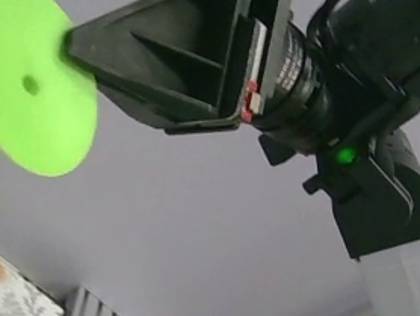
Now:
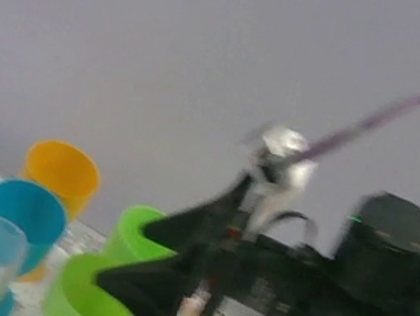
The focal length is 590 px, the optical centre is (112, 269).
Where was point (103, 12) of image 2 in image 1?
out of view
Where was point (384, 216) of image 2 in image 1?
moved
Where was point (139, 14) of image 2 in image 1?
out of view
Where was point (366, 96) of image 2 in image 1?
hidden
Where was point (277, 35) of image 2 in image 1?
out of view
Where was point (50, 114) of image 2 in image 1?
out of view
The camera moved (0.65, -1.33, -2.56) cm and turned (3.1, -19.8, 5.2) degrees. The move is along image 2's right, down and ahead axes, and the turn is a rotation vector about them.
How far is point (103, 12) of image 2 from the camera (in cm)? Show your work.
Same point in image 1: out of view, so can't triangulate
Depth by eye: about 68.3 cm
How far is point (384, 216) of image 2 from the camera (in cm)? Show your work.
Same point in image 1: it moved, so can't triangulate
Depth by eye: about 37.7 cm
